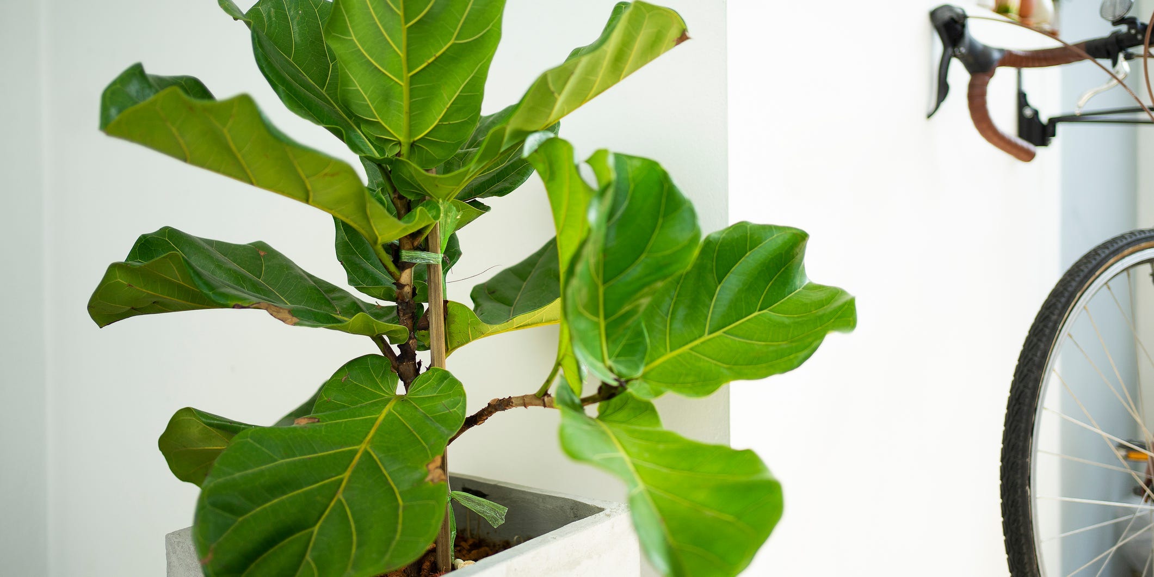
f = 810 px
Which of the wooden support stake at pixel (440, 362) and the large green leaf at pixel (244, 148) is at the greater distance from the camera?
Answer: wooden support stake
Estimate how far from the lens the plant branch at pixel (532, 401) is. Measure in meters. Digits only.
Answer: 0.751
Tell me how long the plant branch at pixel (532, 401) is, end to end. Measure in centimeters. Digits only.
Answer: 17.1
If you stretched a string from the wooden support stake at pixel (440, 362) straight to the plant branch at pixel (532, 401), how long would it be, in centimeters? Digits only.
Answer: 12.2
